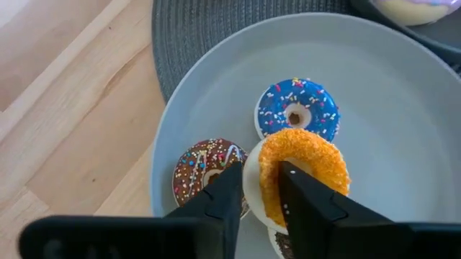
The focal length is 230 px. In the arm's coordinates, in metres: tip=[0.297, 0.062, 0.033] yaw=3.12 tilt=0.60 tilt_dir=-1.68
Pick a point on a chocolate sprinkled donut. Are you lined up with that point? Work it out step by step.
Chocolate sprinkled donut: pixel (202, 169)
Spot straight below the gripper: (254, 172)
Offset right in the picture ≈ -0.025 m
Offset up in the picture ≈ 0.002 m
Picture right, in the arm's axes = (cos(yaw), sin(yaw)) = (cos(3.12), sin(3.12)) = (-1.000, 0.022)
Picture up, in the arm's axes = (-sin(yaw), cos(yaw)) = (-0.022, -1.000)
Move = offset right × picture right + offset up × picture up = -0.025 × (-1.000, 0.022) + 0.002 × (-0.022, -1.000) = (0.025, -0.003) m
Goal = tip + move = (0.297, 0.062) + (0.025, -0.003) = (0.322, 0.059) m
Distance to move = √(0.025² + (-0.003)²) = 0.025 m
Lined up (within 0.02 m)? 0.025 ≥ 0.02, so no
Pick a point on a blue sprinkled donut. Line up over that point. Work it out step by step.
Blue sprinkled donut: pixel (297, 108)
Spot straight below the gripper: (254, 172)
Offset right in the picture ≈ 0.027 m
Offset up in the picture ≈ 0.038 m
Picture right, in the arm's axes = (cos(yaw), sin(yaw)) = (cos(3.12), sin(3.12)) = (-1.000, 0.022)
Picture up, in the arm's axes = (-sin(yaw), cos(yaw)) = (-0.022, -1.000)
Move = offset right × picture right + offset up × picture up = 0.027 × (-1.000, 0.022) + 0.038 × (-0.022, -1.000) = (-0.028, -0.037) m
Goal = tip + move = (0.297, 0.062) + (-0.028, -0.037) = (0.269, 0.025) m
Distance to move = √((-0.028)² + (-0.037)²) = 0.046 m
Lined up already (within 0.02 m)? 0.046 ≥ 0.02, so no
